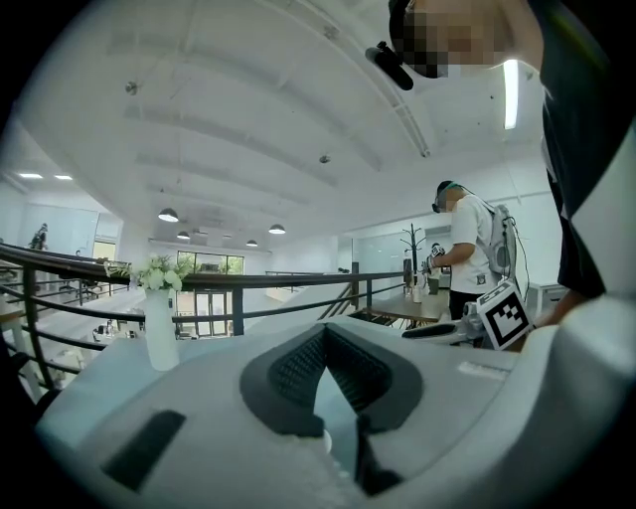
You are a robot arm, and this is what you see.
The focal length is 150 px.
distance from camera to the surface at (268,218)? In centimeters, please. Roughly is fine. That's 638 centimeters.
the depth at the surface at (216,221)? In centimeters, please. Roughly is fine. Close to 564 centimeters.
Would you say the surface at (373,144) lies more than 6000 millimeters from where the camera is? no
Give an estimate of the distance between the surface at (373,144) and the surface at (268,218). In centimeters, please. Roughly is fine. About 510 centimeters apart.
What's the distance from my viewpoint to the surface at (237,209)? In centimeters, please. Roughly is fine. About 522 centimeters.
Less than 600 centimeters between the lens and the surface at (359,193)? yes
